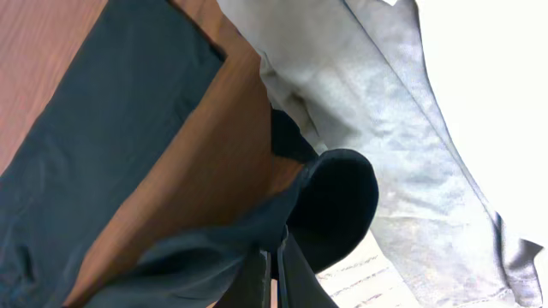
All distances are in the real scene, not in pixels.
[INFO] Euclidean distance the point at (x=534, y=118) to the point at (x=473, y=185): 5.1 cm.
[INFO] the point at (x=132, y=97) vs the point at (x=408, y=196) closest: The point at (x=408, y=196).
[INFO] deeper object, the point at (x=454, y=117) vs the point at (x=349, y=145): The point at (x=349, y=145).
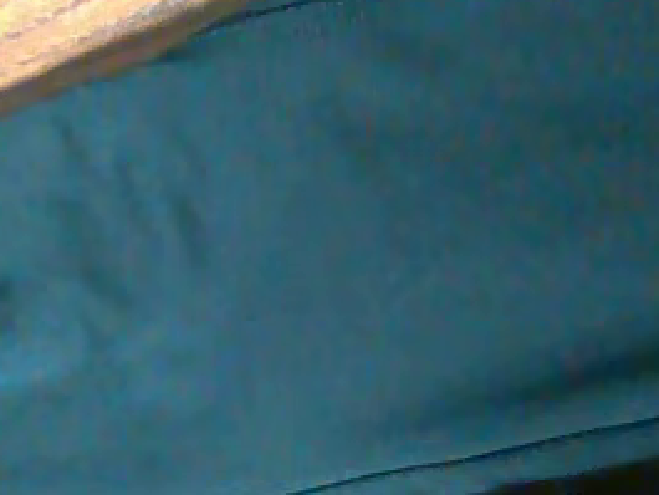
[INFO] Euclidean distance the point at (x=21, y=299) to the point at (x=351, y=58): 11.6 cm.
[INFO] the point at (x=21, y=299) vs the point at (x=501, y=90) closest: The point at (x=501, y=90).
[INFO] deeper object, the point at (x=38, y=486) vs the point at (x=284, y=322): The point at (x=38, y=486).
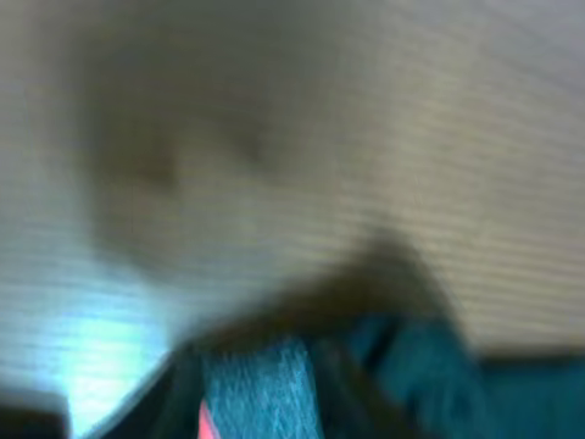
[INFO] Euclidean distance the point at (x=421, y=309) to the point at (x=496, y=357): 5.2 cm.
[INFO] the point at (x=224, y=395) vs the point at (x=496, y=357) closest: The point at (x=224, y=395).
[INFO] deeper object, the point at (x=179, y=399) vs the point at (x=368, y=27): The point at (x=368, y=27).
